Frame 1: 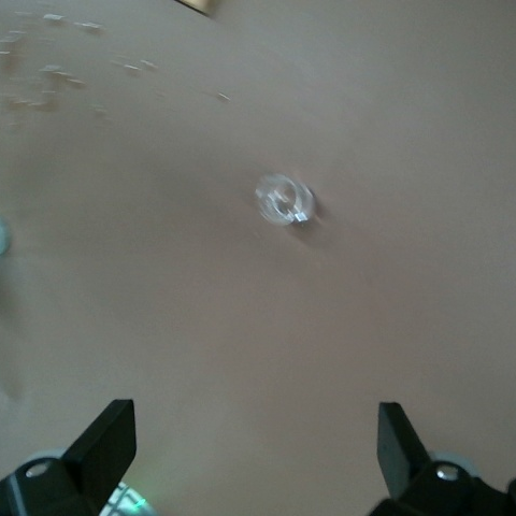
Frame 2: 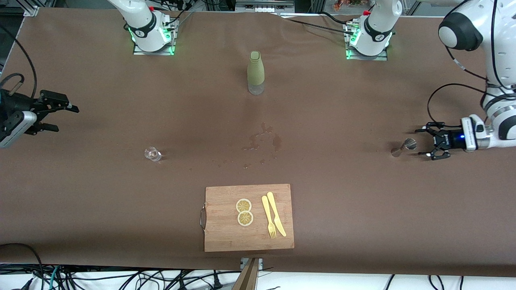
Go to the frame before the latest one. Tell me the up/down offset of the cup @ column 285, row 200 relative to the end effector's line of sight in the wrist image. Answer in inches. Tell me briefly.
3.6 inches up.

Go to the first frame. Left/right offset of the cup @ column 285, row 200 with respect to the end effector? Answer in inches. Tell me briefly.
Approximately 0.4 inches to the right.

